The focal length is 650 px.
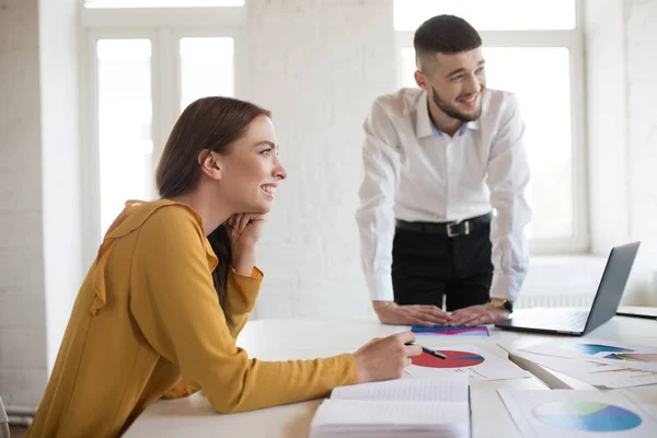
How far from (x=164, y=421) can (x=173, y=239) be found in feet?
0.93

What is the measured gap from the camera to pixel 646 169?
10.5ft

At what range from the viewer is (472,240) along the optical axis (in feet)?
6.99

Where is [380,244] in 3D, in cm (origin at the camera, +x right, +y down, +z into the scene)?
(16, 8, 202)

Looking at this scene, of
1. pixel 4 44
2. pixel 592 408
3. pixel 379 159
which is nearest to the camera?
pixel 592 408

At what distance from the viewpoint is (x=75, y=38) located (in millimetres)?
3352

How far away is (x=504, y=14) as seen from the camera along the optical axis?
140 inches

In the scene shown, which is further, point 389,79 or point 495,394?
point 389,79

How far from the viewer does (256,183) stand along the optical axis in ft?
4.28

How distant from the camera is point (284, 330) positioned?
1.73m

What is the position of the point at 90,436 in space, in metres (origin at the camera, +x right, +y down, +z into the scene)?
(-0.39, 0.35, 1.05)

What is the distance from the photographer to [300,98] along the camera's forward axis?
126 inches

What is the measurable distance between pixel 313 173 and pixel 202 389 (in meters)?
2.20

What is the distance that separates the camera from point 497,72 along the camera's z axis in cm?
359

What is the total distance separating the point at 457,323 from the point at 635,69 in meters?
2.14

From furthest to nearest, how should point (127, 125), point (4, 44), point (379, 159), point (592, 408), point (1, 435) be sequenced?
1. point (127, 125)
2. point (4, 44)
3. point (379, 159)
4. point (1, 435)
5. point (592, 408)

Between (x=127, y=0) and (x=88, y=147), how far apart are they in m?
0.80

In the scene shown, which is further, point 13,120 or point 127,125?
point 127,125

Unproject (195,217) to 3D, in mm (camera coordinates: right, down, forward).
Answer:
(-232, -3, 1127)

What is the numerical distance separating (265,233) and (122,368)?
216 cm

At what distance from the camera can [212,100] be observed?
4.23 feet

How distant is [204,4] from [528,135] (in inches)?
74.8

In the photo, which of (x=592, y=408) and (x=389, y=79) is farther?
(x=389, y=79)
